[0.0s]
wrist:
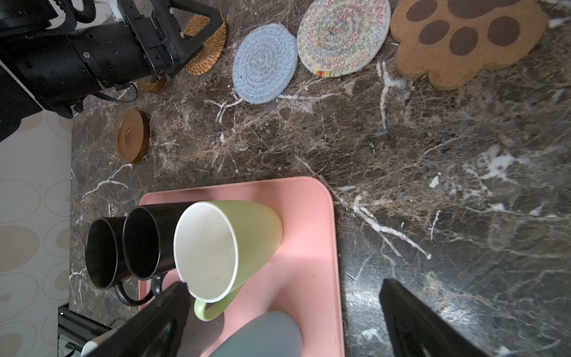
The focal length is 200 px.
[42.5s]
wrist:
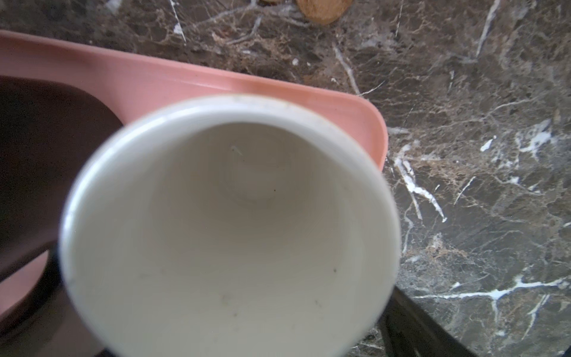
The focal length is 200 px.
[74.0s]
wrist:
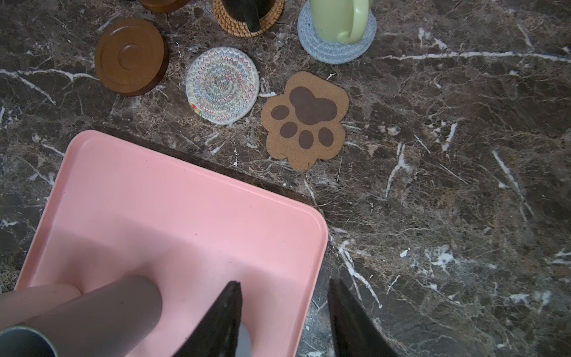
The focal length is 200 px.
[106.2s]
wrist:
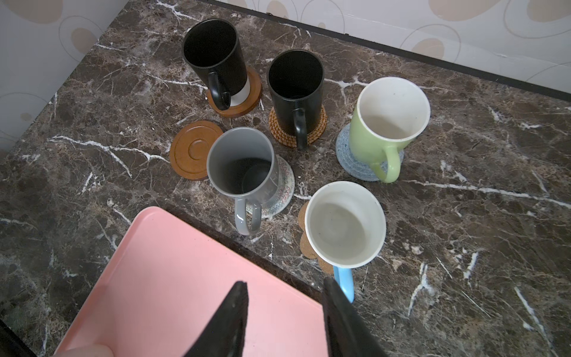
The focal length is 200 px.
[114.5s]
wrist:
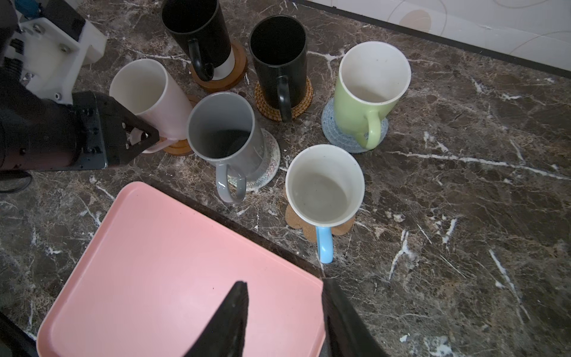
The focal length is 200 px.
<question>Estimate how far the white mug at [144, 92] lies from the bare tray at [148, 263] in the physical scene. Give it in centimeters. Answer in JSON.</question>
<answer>{"value_cm": 24.6}</answer>
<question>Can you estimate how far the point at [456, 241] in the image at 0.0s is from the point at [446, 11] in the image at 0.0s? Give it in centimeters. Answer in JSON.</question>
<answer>{"value_cm": 20.2}</answer>
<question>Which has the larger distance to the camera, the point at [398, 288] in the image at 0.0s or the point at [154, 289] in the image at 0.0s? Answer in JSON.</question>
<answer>{"value": "point at [154, 289] in the image at 0.0s"}</answer>
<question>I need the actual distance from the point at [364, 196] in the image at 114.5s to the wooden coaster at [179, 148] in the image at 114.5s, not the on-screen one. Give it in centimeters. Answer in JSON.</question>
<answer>{"value_cm": 32.0}</answer>
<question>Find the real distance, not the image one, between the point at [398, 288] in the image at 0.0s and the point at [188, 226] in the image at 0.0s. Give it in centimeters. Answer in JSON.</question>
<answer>{"value_cm": 18.6}</answer>
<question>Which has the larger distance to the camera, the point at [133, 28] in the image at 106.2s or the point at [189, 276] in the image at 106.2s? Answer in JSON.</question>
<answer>{"value": "point at [133, 28] in the image at 106.2s"}</answer>
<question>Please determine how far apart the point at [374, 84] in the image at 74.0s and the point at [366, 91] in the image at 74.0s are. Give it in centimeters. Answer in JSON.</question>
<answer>{"value_cm": 1.5}</answer>
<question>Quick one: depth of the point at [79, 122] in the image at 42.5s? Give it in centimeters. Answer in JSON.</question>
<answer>{"value_cm": 10.4}</answer>
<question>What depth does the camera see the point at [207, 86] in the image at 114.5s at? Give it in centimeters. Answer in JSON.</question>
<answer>{"value_cm": 37.3}</answer>
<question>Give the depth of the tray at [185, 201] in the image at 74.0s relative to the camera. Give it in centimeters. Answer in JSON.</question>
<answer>{"value_cm": 27.4}</answer>
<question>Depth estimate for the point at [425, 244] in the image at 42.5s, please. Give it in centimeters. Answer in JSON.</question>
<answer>{"value_cm": 19.0}</answer>
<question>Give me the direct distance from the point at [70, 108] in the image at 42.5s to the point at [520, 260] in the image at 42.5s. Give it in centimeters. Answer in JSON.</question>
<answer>{"value_cm": 39.1}</answer>
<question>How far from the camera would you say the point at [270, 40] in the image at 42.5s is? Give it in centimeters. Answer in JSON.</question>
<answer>{"value_cm": 12.8}</answer>
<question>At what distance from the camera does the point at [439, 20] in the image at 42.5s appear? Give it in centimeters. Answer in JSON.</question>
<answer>{"value_cm": 13.4}</answer>
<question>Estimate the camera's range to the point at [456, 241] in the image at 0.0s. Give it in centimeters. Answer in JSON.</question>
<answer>{"value_cm": 18.2}</answer>
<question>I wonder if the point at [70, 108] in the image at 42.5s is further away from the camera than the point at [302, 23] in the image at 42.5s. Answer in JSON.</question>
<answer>{"value": false}</answer>
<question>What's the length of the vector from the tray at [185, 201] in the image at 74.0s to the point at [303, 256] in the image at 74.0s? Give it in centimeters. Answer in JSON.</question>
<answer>{"value_cm": 17.3}</answer>
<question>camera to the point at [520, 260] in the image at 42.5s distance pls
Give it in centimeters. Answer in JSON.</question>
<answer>{"value_cm": 21.0}</answer>
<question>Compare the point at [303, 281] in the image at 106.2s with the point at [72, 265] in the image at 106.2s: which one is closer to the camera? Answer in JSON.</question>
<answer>{"value": "point at [303, 281] in the image at 106.2s"}</answer>
